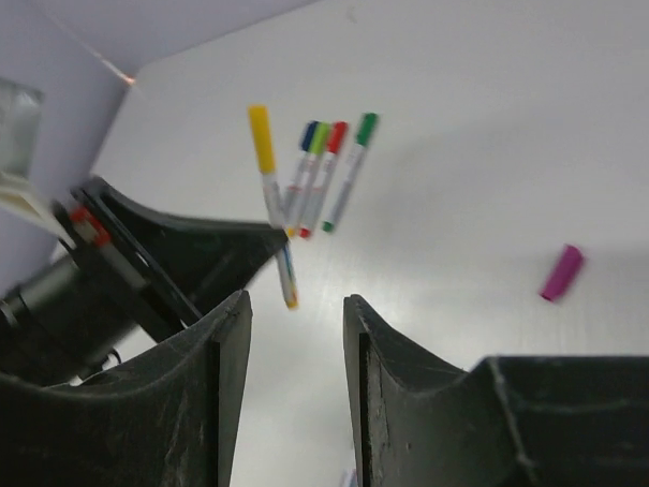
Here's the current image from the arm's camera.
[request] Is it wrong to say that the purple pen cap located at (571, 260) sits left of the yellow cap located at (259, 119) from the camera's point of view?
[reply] yes
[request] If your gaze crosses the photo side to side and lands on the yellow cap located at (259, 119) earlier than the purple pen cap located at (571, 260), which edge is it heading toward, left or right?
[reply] right
